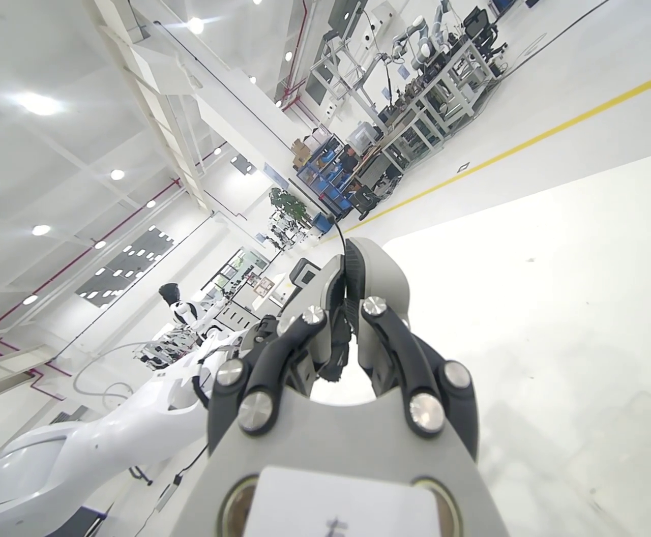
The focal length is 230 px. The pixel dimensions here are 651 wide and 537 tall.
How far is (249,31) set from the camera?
4.661m

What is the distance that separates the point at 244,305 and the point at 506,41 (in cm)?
654.5

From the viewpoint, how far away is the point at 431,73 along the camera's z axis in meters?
3.440

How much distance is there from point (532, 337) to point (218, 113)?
546.6 cm

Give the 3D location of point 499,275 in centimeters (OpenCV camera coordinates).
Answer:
(26.2, 4.1, 38.4)

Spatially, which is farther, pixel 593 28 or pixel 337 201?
pixel 337 201

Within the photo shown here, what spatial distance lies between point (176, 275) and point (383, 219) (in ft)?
19.307

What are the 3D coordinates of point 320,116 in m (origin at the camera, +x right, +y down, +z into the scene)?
(-0.656, -3.626, 6.085)

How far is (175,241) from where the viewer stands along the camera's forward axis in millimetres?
6412

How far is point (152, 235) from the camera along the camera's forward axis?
6.244 meters

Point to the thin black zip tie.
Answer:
[343, 239]

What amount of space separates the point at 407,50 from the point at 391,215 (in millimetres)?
2571

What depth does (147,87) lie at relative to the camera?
4.099 m

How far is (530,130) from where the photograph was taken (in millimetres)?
1982

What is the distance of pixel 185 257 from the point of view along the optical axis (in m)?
6.246

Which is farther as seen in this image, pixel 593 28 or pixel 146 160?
pixel 146 160

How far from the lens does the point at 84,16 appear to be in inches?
125.91

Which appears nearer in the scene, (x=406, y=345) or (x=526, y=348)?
(x=406, y=345)
